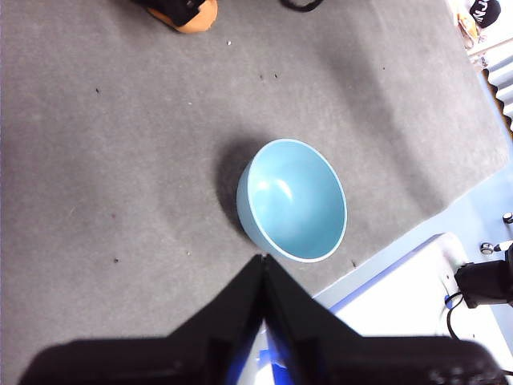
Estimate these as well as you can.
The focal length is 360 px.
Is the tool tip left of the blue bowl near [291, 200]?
Yes
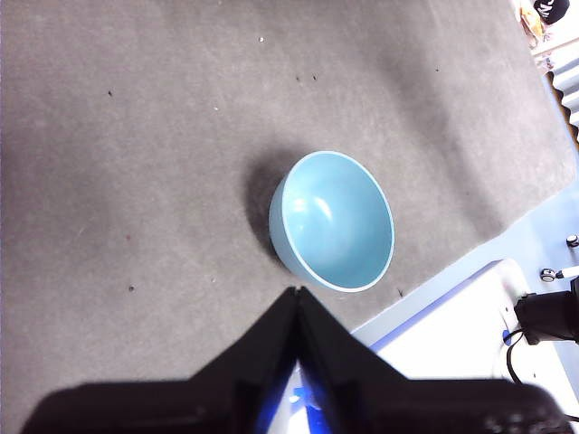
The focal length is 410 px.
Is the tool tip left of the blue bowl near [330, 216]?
Yes
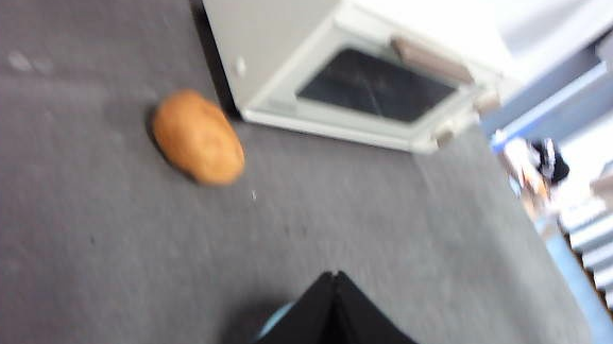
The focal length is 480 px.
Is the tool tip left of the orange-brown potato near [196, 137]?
No
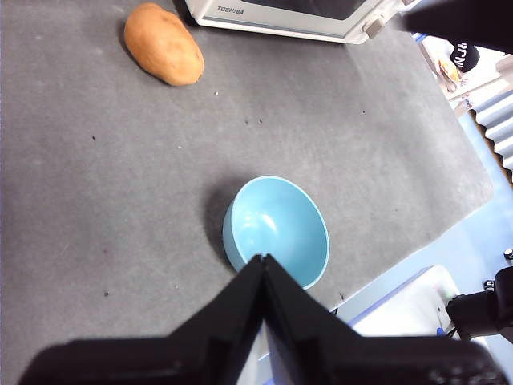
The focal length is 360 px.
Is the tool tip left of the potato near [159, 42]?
No
